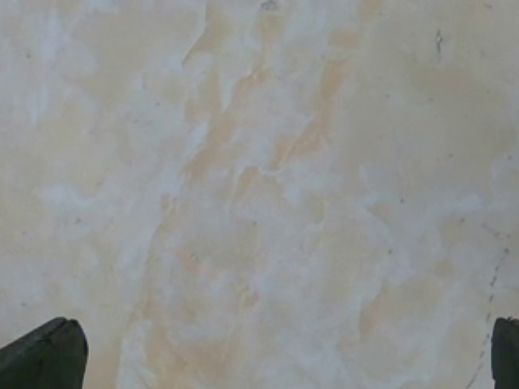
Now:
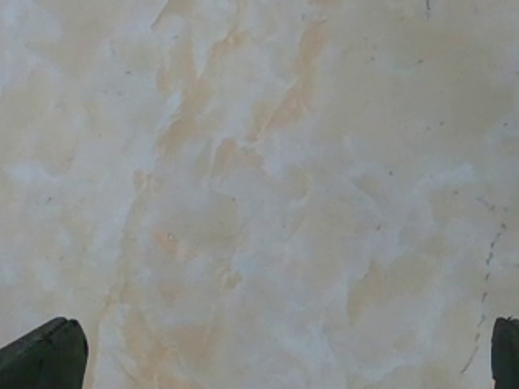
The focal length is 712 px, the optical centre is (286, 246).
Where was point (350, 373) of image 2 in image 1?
[361, 388]
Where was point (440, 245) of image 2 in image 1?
[448, 268]
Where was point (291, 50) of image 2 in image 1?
[311, 86]
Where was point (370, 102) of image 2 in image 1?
[384, 135]
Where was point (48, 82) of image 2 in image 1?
[82, 112]
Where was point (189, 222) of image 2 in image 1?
[212, 244]
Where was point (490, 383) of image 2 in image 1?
out of view
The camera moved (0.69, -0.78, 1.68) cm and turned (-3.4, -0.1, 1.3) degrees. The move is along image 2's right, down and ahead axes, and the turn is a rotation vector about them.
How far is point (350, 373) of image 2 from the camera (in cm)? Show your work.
Same point in image 1: (361, 388)
Lens distortion: small
Corrected for the turn = (361, 388) rotated by (3.4, 0.1, -1.3) degrees = (364, 343)
Parallax in y = 343 - 373 = -30 px
Pixels from centre = 343 - 246 = 97 px
Depth = (focal length * move down - pixels from centre * move ahead) / parallax = (712 * (-0.78) - 97 * 1.68) / (-30) = (-555.36 - 162.96) / (-30) = -718.32 / (-30) = 23.9 cm
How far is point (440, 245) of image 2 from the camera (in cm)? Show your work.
Same point in image 1: (448, 268)
Lens distortion: small
Corrected for the turn = (448, 268) rotated by (3.4, 0.1, -1.3) degrees = (449, 222)
Parallax in y = 222 - 245 = -23 px
Pixels from centre = 222 - 246 = -24 px
Depth = (focal length * move down - pixels from centre * move ahead) / parallax = (712 * (-0.78) - (-24) * 1.68) / (-23) = (-555.36 - (-40.32)) / (-23) = -515.04 / (-23) = 22.4 cm
